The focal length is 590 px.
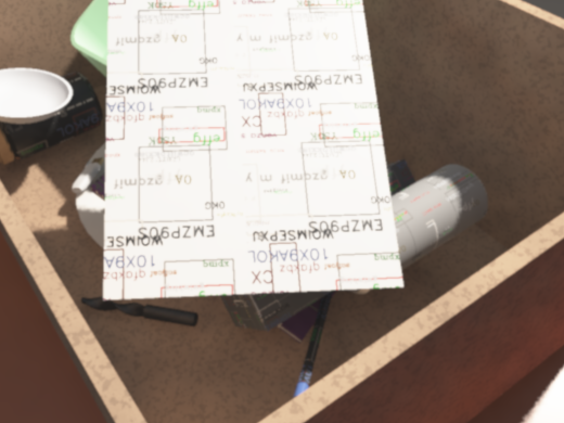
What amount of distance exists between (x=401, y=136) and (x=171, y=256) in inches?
12.49

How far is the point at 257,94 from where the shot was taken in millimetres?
468

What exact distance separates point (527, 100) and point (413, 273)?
178 mm

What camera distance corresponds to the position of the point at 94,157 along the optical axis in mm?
649

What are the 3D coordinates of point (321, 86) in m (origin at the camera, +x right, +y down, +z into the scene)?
(0.031, -0.099, 0.477)

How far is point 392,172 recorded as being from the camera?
0.516m

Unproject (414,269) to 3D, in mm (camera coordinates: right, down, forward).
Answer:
(123, 54, 565)

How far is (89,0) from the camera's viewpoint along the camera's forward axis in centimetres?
69.8

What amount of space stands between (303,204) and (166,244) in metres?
0.104

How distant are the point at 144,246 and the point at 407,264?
0.197 metres

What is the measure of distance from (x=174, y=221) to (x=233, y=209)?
0.145 feet

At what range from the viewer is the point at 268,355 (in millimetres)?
501

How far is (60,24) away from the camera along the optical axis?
69.2 cm

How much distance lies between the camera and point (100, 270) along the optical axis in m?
0.563

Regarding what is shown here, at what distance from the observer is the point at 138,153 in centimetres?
43.9

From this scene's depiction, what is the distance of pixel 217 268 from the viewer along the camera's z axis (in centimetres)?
41.6

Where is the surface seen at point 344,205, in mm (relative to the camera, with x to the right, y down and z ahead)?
(46, -4, 444)
